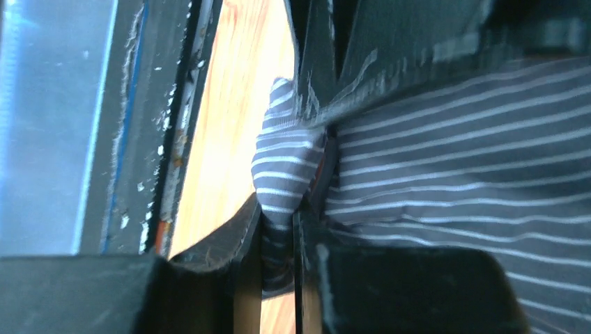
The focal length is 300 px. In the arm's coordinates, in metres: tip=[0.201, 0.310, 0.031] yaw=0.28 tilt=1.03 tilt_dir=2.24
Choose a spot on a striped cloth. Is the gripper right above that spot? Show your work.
Striped cloth: at (462, 174)
Spot straight below the gripper: (305, 198)
Offset right in the picture ~ 0.080 m
Offset up in the picture ~ 0.013 m
Picture right, in the arm's axes = (cos(yaw), sin(yaw)) = (cos(0.28), sin(0.28)) = (0.961, 0.276)
Picture up, in the arm's axes = (-sin(yaw), cos(yaw)) = (-0.276, 0.961)
Move = offset right * picture right + offset up * picture up = 0.080 * (0.961, 0.276) + 0.013 * (-0.276, 0.961) = (0.073, 0.035) m
Goal = tip + move = (0.201, 0.310) + (0.073, 0.035) = (0.274, 0.345) m
Length of the move = sqrt(0.073**2 + 0.035**2) = 0.081 m
Lined up (within 0.02 m)? 0.081 >= 0.02, so no
